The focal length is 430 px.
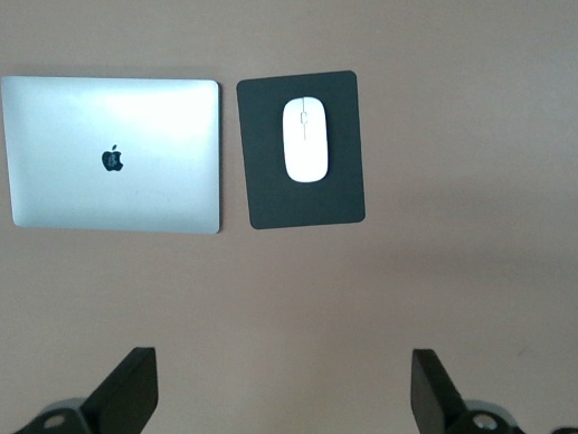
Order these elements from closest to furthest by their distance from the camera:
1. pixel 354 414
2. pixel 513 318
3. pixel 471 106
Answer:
1. pixel 471 106
2. pixel 513 318
3. pixel 354 414

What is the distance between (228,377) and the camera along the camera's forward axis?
672mm

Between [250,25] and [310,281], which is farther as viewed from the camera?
[310,281]

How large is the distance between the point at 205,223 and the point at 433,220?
1.060ft

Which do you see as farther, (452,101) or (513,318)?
(513,318)

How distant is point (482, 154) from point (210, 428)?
0.581 metres

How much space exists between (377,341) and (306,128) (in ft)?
1.081

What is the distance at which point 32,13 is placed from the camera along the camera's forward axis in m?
0.596

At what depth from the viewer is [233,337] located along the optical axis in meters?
0.660

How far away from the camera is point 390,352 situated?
644 mm

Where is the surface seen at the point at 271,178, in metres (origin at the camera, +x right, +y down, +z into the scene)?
(-0.024, -0.054, 0.610)

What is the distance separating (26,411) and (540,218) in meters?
0.836

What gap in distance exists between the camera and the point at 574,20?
540 mm

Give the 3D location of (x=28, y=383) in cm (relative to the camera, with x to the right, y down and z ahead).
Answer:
(-40.6, 26.0, 70.0)

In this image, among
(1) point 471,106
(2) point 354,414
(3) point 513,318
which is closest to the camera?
(1) point 471,106

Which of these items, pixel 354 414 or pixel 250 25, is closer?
pixel 250 25

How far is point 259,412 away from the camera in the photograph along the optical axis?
2.227 feet

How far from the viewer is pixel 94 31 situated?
59.3cm

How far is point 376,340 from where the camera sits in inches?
25.29

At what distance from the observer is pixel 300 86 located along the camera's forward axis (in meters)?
0.584

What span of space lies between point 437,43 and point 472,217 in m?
0.243

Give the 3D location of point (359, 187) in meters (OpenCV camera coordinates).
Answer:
(0.099, -0.042, 0.603)

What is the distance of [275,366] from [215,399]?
0.364 feet
